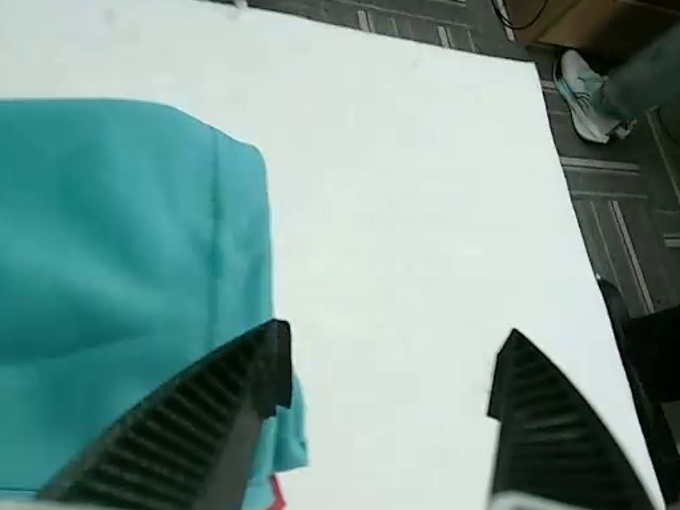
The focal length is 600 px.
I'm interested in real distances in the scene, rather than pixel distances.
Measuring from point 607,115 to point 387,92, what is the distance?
57.53 inches

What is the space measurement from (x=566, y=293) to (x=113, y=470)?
1.156ft

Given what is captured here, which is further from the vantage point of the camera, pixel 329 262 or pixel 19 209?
pixel 329 262

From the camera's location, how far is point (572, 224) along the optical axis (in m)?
0.41

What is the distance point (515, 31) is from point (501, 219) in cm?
147.7

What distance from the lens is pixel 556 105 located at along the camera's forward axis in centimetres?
164.8

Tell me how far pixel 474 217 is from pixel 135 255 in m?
0.23

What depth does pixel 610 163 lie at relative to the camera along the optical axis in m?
1.67

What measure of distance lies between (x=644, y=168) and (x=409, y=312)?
162.9 cm

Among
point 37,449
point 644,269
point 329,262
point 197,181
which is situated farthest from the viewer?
point 644,269

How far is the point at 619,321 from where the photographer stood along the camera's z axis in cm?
139.5

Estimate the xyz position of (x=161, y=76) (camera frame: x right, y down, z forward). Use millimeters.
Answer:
(-95, -95, 318)

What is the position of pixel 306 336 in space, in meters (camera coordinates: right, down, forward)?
(-0.017, 0.041, 0.304)

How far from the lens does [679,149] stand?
5.983 ft

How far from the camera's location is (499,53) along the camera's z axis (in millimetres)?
1635

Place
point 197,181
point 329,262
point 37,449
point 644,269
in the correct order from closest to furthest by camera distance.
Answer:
point 37,449 → point 197,181 → point 329,262 → point 644,269

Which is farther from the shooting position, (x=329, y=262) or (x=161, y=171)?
(x=329, y=262)

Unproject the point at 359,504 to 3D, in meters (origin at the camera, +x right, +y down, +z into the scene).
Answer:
(0.009, 0.118, 0.287)

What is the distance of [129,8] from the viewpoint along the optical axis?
0.32 meters

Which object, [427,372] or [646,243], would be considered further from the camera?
[646,243]

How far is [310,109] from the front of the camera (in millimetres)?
353

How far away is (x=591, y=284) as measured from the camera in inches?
15.91

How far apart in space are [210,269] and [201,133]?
56 millimetres
